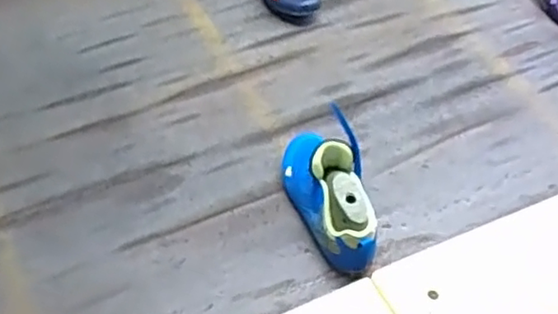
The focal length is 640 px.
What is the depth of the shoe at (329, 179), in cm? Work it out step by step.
Edge pixels: (330, 104), (370, 265)
Actual size across the line of sight ≈ 19.0 cm
Size in the image = √((370 − 330)² + (265 − 104)²) = 166 px
Depth = focal length × actual size ÷ size in the image = 640 × 19.0 ÷ 166 = 73.3 cm
